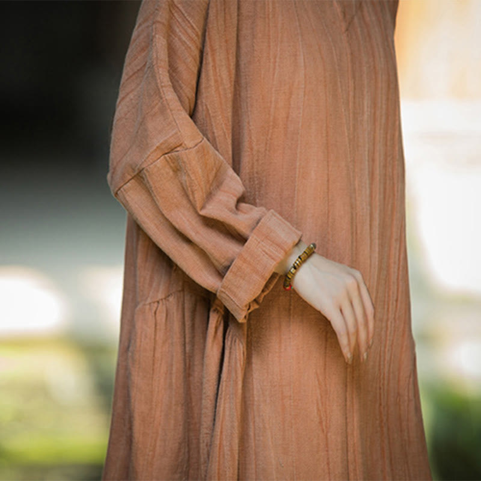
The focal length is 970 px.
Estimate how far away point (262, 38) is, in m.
1.347
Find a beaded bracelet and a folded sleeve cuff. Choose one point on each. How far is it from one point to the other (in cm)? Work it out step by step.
Beaded bracelet: pixel (297, 265), depth ≈ 123.8 cm
Folded sleeve cuff: pixel (257, 264), depth ≈ 122.1 cm
Difference in the image plane ≈ 5.2 cm
Depth difference = 123.8 - 122.1 = 1.7 cm
Distance = sqrt(difference in the image plane^2 + depth difference^2) = sqrt(5.2^2 + 1.7^2) = 5.5 cm
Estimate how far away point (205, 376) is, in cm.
129.3
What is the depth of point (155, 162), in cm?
124.6
